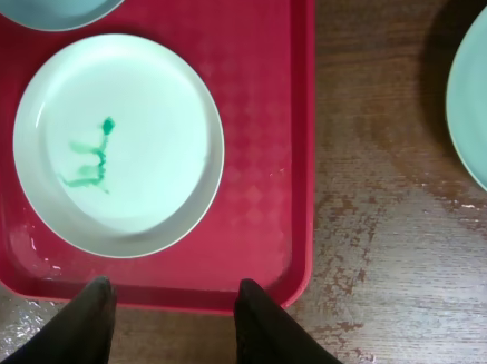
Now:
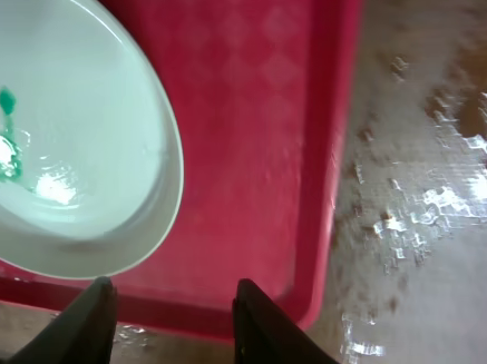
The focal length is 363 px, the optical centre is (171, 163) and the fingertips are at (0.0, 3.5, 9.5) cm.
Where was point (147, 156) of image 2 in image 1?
[196, 161]
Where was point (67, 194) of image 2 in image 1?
[131, 194]
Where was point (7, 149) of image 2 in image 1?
[96, 160]
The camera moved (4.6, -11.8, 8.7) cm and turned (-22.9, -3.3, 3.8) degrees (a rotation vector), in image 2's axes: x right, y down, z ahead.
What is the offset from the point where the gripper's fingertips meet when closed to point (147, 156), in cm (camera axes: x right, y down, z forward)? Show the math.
Match in image 1: (196, 161)
Lens distortion: small
Without the rotation = (196, 161) rotated by (22.9, 3.3, -3.8) degrees = (215, 4)
Parallax in y = 4 − 156 = -152 px
Pixels from centre = 4 − 163 = -159 px
Depth = (focal length × move down − pixels from centre × move ahead) / parallax = (363 × (-11.8) − (-159) × 8.7) / (-152) = (-4283.4 − (-1383.3)) / (-152) = -2900.1 / (-152) = 19.1 cm
Right of the camera = (x − centre x) × depth / focal length = (147 − 171) × 19.1 / 363 = -1.3 cm
Down from the camera = (y − centre y) × depth / focal length = (156 − 163) × 19.1 / 363 = -0.4 cm
Offset = (right, down, depth) − fingertips = (-1.3, -0.4, 19.1) − (0.0, 3.5, 9.5) = (-1.3, -3.9, 9.6) cm
Between the fingers? no
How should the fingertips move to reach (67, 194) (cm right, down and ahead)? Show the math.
Match in image 1: (131, 194)
Lens distortion: small
Without the rotation = (131, 194) rotated by (22.9, 3.3, -3.8) degrees = (148, 47)
Parallax in y = 47 − 194 = -147 px
Pixels from centre = 47 − 163 = -116 px
Depth = (focal length × move down − pixels from centre × move ahead) / parallax = (363 × (-11.8) − (-116) × 8.7) / (-147) = (-4283.4 − (-1009.2)) / (-147) = -3274.2 / (-147) = 22.3 cm
Right of the camera = (x − centre x) × depth / focal length = (67 − 171) × 22.3 / 363 = -6.4 cm
Down from the camera = (y − centre y) × depth / focal length = (194 − 163) × 22.3 / 363 = 1.9 cm
Offset = (right, down, depth) − fingertips = (-6.4, 1.9, 22.3) − (0.0, 3.5, 9.5) = (-6.4, -1.6, 12.8) cm
Between the fingers? no
